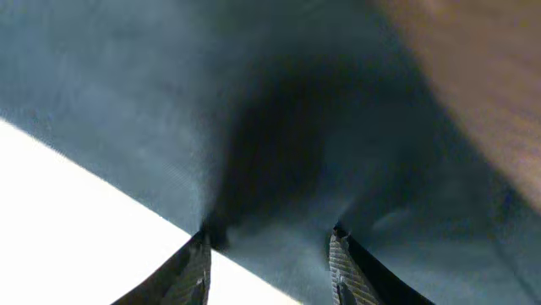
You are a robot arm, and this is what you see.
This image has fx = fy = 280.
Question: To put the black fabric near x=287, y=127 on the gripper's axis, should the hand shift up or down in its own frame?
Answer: up

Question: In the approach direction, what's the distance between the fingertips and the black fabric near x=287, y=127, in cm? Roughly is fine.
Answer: roughly 1 cm

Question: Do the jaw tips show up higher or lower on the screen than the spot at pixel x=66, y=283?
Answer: higher

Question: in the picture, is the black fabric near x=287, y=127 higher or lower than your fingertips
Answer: higher

